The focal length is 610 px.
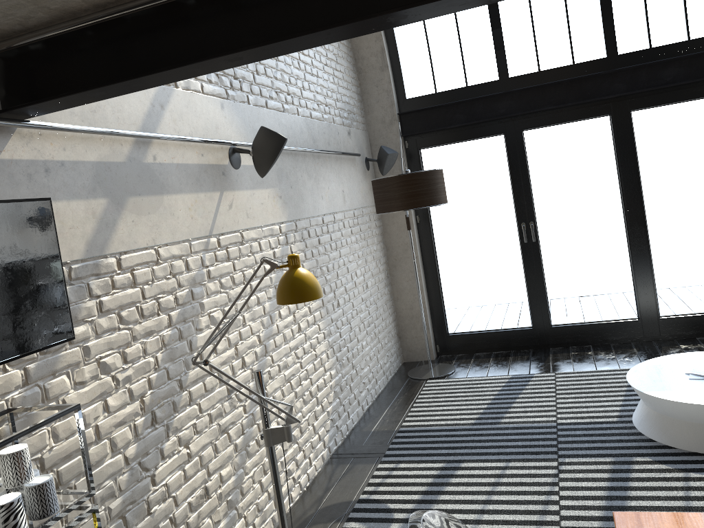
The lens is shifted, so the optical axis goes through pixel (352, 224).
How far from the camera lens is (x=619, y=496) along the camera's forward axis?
3256mm

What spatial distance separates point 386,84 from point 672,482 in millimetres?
4408

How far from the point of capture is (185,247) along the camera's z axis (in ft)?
9.93

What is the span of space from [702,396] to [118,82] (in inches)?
144

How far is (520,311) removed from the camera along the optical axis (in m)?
8.23

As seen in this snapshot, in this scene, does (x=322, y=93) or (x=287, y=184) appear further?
(x=322, y=93)

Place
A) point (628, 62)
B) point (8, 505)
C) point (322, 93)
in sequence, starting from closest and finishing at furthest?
point (8, 505), point (322, 93), point (628, 62)

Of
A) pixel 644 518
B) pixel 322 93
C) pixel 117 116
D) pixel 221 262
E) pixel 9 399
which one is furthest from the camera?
pixel 322 93

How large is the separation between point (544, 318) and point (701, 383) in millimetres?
2371

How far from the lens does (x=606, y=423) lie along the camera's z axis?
4.19 m

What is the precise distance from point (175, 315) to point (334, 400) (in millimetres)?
2067

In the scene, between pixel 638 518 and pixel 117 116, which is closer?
pixel 638 518

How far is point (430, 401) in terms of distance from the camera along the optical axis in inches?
204

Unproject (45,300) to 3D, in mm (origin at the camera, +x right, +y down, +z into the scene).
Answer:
(-854, 211, 1697)

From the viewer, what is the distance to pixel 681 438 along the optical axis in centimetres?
368

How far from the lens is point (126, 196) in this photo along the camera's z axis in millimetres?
2658

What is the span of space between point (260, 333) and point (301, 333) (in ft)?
1.97

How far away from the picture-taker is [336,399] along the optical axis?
4.64m

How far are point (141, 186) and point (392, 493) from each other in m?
2.34

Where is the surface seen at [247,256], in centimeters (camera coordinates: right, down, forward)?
(-62, 19, 362)

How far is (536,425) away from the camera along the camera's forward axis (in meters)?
4.34

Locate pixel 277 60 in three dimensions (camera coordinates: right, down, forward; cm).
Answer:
(-55, -120, 445)

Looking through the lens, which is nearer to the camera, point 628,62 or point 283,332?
point 283,332
